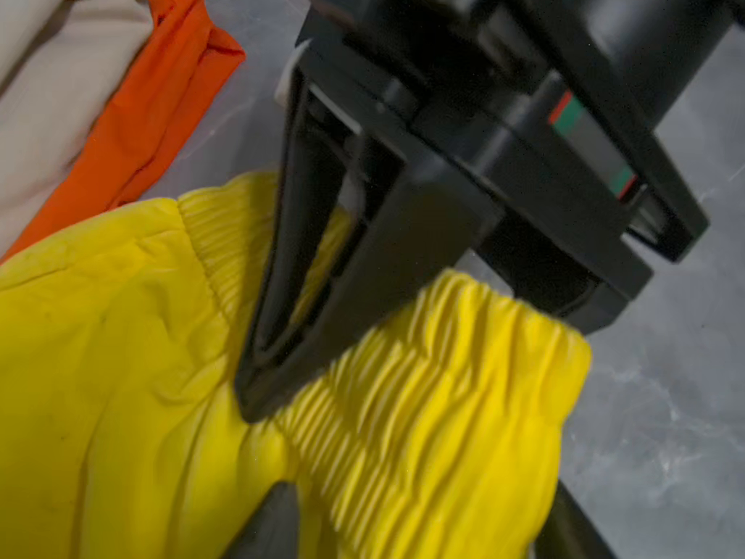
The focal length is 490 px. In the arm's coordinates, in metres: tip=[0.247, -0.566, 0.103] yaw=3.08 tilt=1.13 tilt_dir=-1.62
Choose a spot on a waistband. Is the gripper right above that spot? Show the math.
Waistband: pixel (429, 391)
Spot straight below the gripper: (414, 510)
Offset right in the image ~ 0.004 m
Offset up in the image ~ 0.015 m
Image right, in the arm's axes = (cos(yaw), sin(yaw)) = (cos(3.08), sin(3.08)) = (-0.998, 0.062)
Image up, in the arm's axes = (-sin(yaw), cos(yaw)) = (-0.062, -0.998)
Move = offset right * image right + offset up * image up = 0.004 * (-0.998, 0.062) + 0.015 * (-0.062, -0.998) = (-0.005, -0.015) m
New position = tip + move = (0.247, -0.566) + (-0.005, -0.015) = (0.242, -0.581) m
Length of the move = sqrt((-0.005)**2 + (-0.015)**2) = 0.016 m
Lined up (within 0.02 m)? 0.016 < 0.02, so yes
